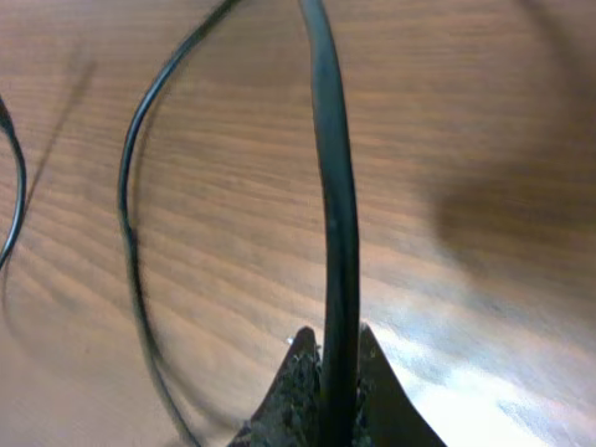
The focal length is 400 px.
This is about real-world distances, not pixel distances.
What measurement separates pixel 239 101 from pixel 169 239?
7.8 cm

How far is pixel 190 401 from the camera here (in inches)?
7.89

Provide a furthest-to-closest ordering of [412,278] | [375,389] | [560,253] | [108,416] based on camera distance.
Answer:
[108,416], [412,278], [560,253], [375,389]

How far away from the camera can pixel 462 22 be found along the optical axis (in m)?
0.14

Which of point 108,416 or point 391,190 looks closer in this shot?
point 391,190

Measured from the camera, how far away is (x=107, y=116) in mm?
236

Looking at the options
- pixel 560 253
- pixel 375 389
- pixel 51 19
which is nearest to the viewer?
pixel 375 389

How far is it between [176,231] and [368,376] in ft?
0.51

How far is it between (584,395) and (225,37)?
0.20m

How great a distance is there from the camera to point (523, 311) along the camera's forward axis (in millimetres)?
125

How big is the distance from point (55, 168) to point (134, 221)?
0.08 m

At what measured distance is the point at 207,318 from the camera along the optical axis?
0.20 meters

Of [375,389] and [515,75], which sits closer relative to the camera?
[375,389]

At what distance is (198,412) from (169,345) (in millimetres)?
36

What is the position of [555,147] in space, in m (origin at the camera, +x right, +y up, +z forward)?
(0.081, 0.024, 0.121)

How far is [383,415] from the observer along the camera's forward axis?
2.34 inches

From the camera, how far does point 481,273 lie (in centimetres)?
13.2

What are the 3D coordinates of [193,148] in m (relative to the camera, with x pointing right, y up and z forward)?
(-0.051, 0.037, 0.201)

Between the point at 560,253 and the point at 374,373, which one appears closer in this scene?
the point at 374,373

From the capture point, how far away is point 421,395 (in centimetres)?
14.2

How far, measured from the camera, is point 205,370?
0.20m

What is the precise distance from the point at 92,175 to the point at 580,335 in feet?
0.82

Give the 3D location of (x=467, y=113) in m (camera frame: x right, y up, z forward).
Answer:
(0.059, 0.038, 0.135)
